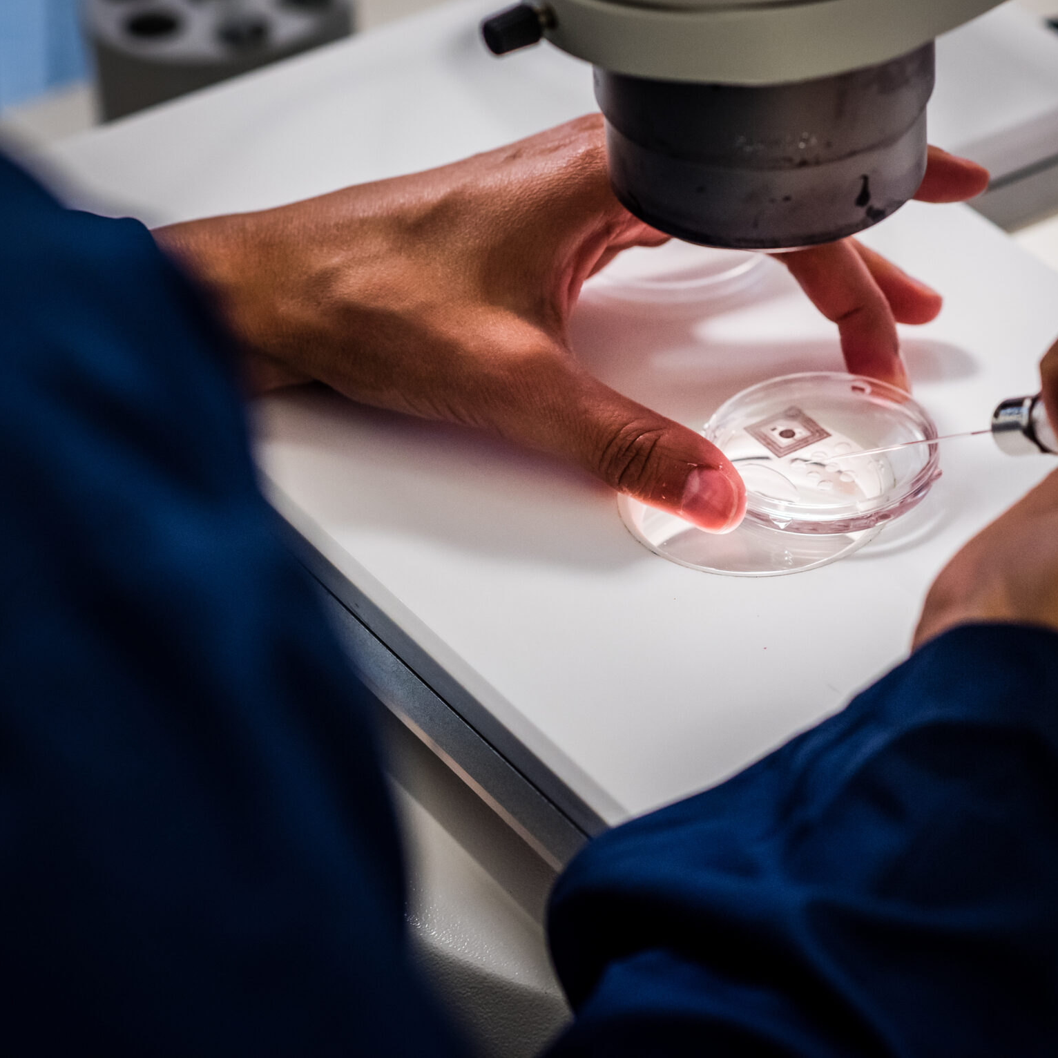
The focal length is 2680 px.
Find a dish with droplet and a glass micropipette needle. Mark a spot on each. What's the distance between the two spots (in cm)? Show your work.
Dish with droplet: at (802, 476), depth ≈ 64.1 cm
Glass micropipette needle: at (900, 445), depth ≈ 64.5 cm
Offset across the image ≈ 2.5 cm
Depth offset = 64.5 - 64.1 = 0.4 cm
Distance = √(offset across the image² + depth offset²) = √(2.5² + 0.4²) = 2.5 cm
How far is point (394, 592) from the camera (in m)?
0.611
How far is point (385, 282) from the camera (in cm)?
67.0
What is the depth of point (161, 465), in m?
0.412
